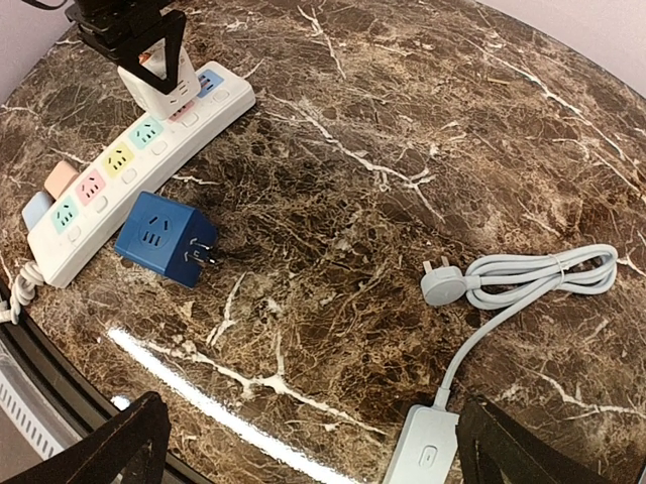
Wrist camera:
Query: To slide the strip at (126, 156) away from the centre of the photo, which side of it should I push, right or left?
(A) left (B) right
Result: B
Query: In an upside-down mirrored copy of this picture, flipped only top to bottom, which half holds the cube at (151, 99): right or left?
(A) left (B) right
Result: A
